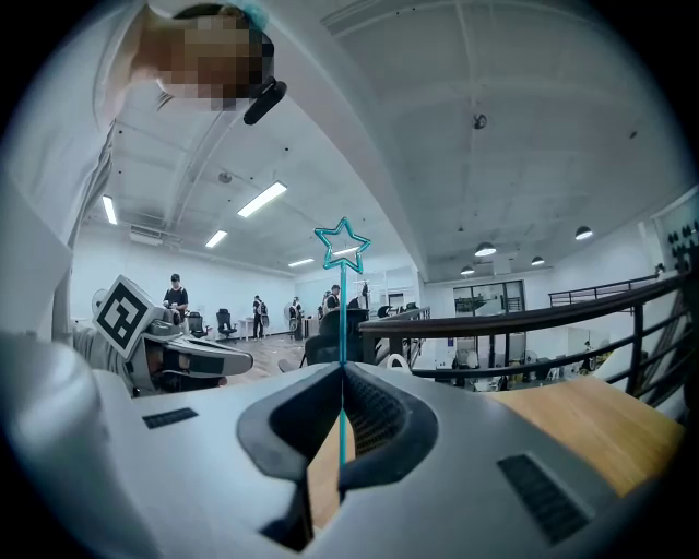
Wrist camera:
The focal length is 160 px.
1. Please identify which of the surface at (239,219) and the surface at (367,335) is nearest the camera.
The surface at (367,335).
2. From where the camera stands, is the surface at (258,234) or the surface at (410,247) closer?
The surface at (410,247).
3. What's the range from the camera to the surface at (245,233)?
4.51m.
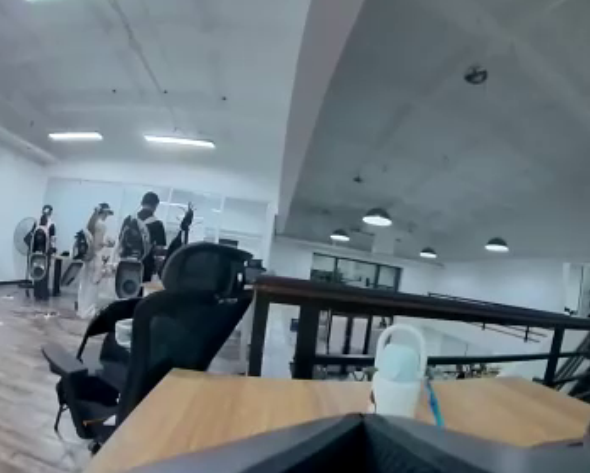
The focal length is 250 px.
4. Please identify which of the bottle at (402,368) and the surface at (292,161) is nearest the camera.
The bottle at (402,368).
5. From where the camera stands, is the surface at (319,253) or the surface at (300,161) closer?
The surface at (300,161).
6. What's the range from the camera to the surface at (412,124)?
3.42m.
